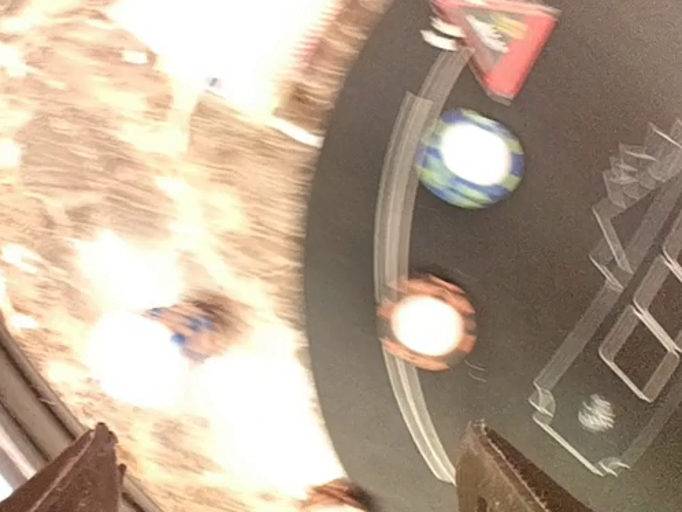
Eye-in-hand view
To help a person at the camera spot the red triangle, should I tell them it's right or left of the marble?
right

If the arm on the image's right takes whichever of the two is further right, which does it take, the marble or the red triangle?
the red triangle

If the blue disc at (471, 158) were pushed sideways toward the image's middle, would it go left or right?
left

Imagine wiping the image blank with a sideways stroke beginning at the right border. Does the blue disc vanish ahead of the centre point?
yes

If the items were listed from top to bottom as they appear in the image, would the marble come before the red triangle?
no

